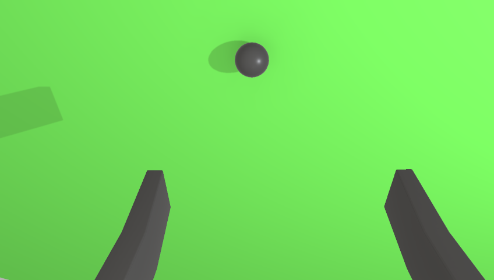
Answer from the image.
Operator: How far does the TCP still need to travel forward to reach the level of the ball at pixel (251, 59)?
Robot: 13.2 centimetres
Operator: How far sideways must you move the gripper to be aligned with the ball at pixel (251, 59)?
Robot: 1.0 centimetres to the left
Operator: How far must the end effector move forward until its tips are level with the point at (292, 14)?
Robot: 15.6 centimetres
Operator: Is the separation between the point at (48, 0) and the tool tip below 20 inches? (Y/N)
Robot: Y
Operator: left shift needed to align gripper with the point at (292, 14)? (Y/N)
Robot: N
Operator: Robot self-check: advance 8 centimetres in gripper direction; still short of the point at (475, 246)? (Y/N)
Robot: Y
